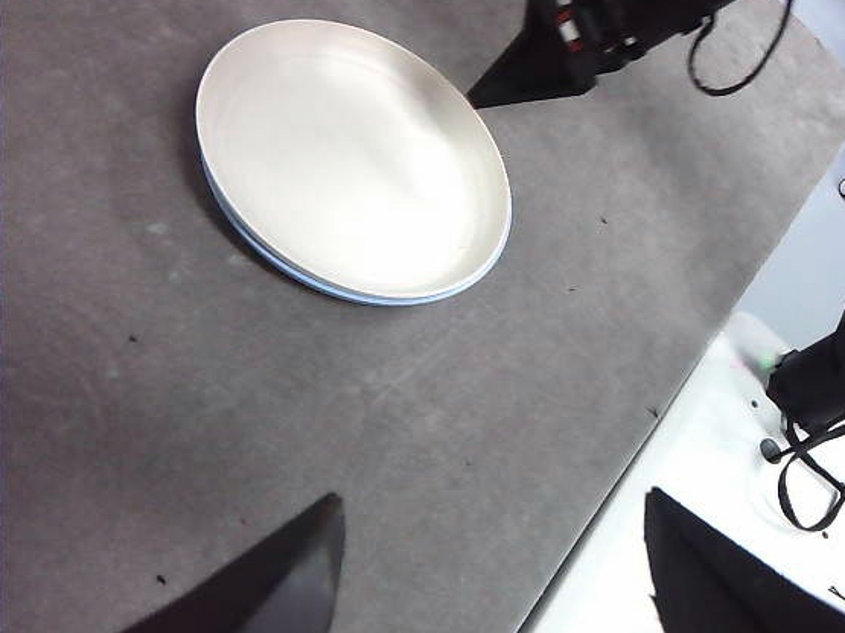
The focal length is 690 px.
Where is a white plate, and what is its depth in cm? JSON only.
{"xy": [357, 152], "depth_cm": 46.6}
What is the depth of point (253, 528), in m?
0.34
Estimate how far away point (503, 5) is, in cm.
61.4
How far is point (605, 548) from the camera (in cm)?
42.6
